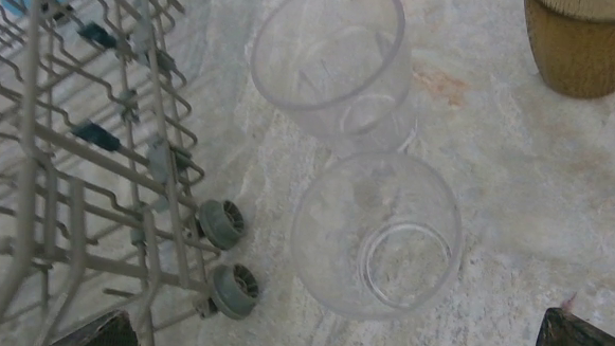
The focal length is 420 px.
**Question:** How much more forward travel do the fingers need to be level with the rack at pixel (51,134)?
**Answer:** I'd say 9 cm.

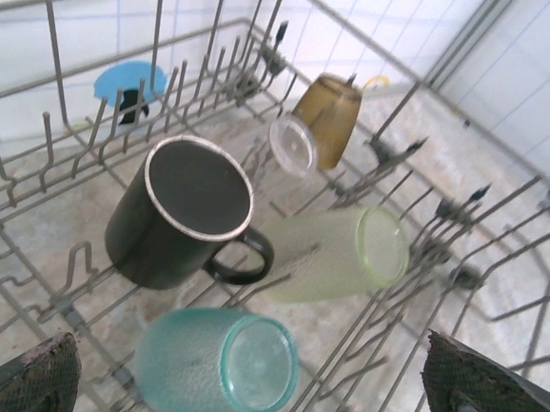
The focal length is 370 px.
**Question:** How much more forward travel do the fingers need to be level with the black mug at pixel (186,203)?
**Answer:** I'd say 15 cm.

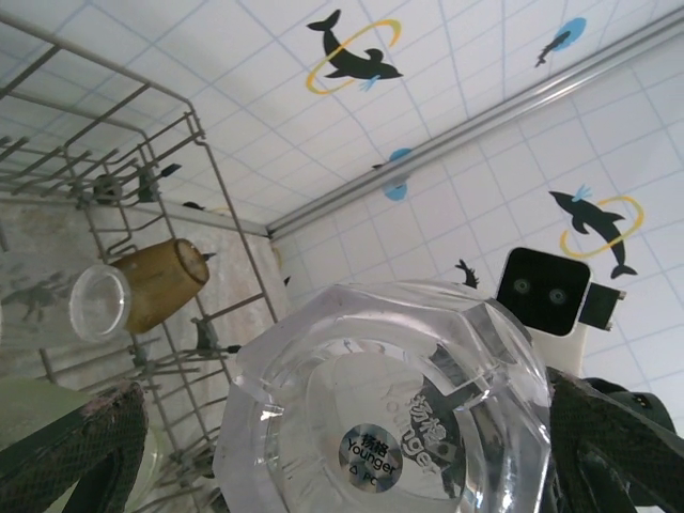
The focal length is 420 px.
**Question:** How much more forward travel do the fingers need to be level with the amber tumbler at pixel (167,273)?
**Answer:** I'd say 25 cm.

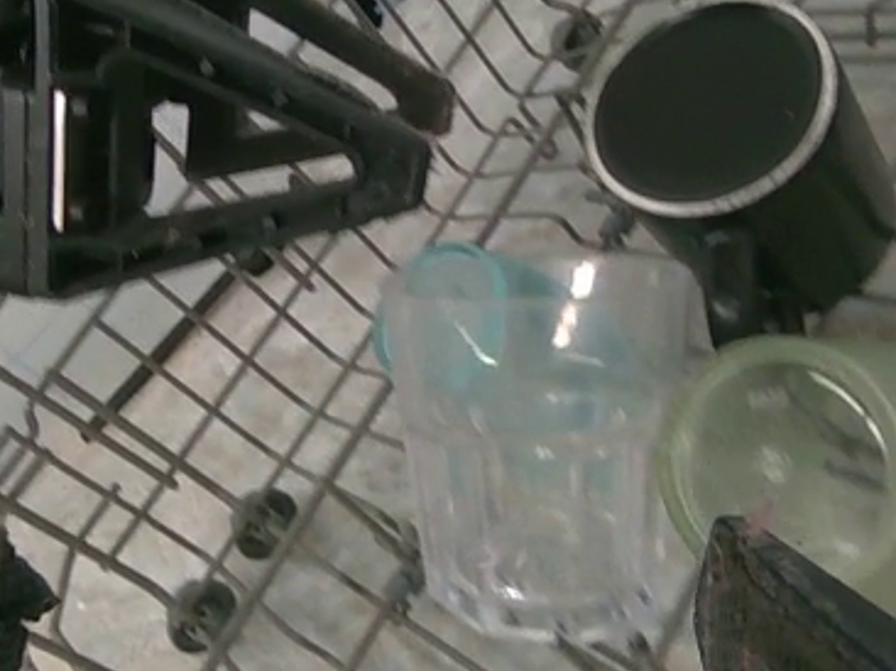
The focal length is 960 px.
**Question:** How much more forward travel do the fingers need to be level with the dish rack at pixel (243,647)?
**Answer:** I'd say 25 cm.

